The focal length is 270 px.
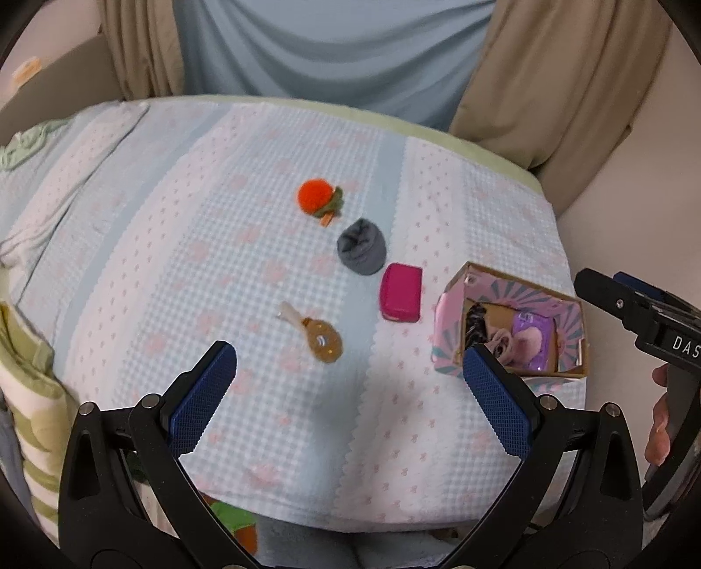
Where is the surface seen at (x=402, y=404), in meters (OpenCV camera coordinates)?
(0.094, 0.231, 0.431)

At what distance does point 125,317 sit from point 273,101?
898 millimetres

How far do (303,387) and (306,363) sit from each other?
0.042m

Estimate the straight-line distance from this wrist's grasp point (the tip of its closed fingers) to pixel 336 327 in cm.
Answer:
36.6

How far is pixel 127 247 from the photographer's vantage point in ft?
1.644

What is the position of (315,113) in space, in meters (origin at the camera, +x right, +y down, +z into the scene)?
(-0.120, -0.572, 0.834)

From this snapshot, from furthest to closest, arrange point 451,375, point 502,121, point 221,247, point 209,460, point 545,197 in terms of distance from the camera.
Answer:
point 545,197, point 502,121, point 221,247, point 451,375, point 209,460

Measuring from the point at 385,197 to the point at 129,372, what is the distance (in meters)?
0.720

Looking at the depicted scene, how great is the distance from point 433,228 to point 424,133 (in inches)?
16.72

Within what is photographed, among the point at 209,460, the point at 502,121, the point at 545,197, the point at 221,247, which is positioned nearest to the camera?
the point at 209,460

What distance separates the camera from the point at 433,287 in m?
0.556

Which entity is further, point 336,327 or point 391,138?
point 391,138

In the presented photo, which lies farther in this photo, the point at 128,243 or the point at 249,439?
the point at 128,243

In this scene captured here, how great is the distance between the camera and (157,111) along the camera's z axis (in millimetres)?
817

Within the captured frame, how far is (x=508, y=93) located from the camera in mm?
581

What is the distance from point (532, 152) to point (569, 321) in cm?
58.7

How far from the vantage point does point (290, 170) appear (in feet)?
2.210

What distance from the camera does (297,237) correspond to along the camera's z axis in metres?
0.575

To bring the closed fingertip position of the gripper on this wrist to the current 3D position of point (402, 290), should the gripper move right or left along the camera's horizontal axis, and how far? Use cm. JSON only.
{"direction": "right", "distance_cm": 10.0}

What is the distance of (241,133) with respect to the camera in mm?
745

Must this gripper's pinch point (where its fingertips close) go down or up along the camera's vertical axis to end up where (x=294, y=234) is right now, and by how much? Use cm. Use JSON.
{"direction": "up", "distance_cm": 12.2}

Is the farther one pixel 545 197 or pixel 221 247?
pixel 545 197

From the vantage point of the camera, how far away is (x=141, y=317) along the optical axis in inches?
17.08

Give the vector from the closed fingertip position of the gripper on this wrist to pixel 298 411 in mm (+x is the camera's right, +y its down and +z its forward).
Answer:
(-86, 196, 274)

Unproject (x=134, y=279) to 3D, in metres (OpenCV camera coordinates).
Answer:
(-0.487, 0.013, 0.468)

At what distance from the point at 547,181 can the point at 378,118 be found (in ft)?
2.180

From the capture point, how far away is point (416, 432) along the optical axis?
15.93 inches
